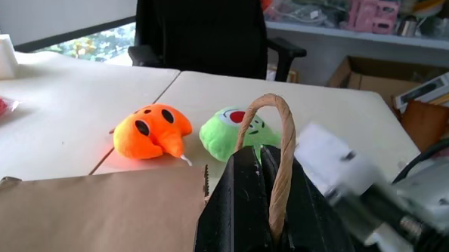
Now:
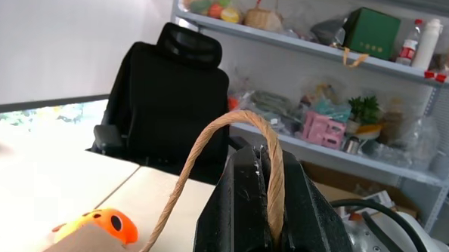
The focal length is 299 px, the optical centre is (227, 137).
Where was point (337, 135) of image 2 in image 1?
[389, 17]
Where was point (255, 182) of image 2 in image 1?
on the gripper
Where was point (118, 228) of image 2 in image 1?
[170, 121]
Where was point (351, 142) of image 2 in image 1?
[407, 22]
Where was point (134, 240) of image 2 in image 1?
[189, 132]
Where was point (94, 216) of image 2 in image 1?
[145, 111]
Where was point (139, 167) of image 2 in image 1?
[180, 72]
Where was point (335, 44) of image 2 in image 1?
out of view
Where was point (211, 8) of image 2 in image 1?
out of view
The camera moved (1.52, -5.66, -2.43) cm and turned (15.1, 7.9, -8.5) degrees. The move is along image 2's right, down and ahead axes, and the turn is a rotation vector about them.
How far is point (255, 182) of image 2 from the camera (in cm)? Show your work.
Same point in image 1: it moves with the camera, so can't triangulate
Depth: about 7.3 cm
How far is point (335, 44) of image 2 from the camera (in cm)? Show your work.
Same point in image 1: out of view, so can't triangulate
Depth: about 133.6 cm
